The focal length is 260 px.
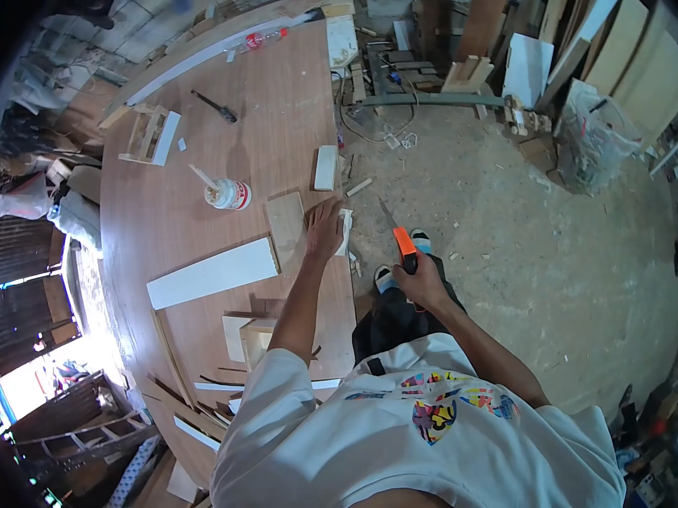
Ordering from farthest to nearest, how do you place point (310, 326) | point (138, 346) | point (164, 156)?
point (138, 346) > point (164, 156) > point (310, 326)

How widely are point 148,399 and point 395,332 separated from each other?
1.349 m

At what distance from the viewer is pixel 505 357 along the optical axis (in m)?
0.332

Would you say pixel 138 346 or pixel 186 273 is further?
pixel 138 346

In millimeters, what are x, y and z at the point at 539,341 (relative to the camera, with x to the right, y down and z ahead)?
(1390, 607, 1343)

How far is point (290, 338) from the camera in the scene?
404mm

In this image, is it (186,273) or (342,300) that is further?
(186,273)

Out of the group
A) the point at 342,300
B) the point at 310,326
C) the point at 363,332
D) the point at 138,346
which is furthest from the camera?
the point at 138,346

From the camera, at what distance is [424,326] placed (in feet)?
1.792

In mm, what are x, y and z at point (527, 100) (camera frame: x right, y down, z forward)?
(1070, -920, 1025)

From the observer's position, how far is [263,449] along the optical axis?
0.604ft

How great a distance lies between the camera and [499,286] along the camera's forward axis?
1352 millimetres

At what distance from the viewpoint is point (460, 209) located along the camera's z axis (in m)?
1.338

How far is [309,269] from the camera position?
1.769 ft

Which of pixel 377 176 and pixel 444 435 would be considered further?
pixel 377 176

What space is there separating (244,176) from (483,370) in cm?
76.1

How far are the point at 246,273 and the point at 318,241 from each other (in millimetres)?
254

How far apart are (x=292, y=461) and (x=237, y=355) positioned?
2.131ft

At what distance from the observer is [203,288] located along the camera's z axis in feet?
2.481

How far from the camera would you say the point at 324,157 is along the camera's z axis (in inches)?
25.49

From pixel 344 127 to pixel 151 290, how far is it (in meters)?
1.285

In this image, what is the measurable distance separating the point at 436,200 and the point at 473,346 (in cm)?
114.0

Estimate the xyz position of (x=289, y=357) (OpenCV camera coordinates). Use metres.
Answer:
(-0.073, 0.148, 0.350)
